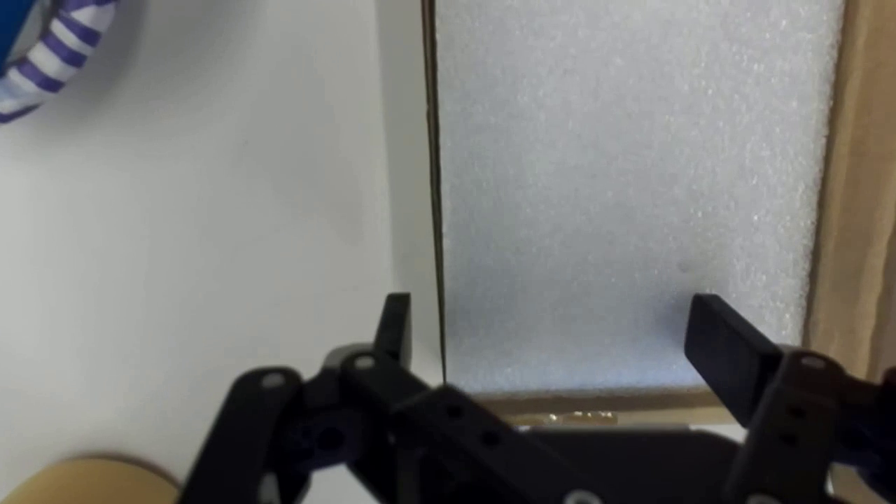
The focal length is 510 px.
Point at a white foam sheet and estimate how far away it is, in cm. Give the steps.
Position in the image: (630, 197)
Edge pixels: (442, 197), (817, 197)
Span in the image = 817 - 442 = 375 px
Physical span ~ 14.5 cm
Distance = focal length * physical span / span in the image = 510 * 14.5 / 375 = 19.7 cm
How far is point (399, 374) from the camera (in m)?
0.111
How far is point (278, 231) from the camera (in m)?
0.206
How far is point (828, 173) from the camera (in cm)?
19.6
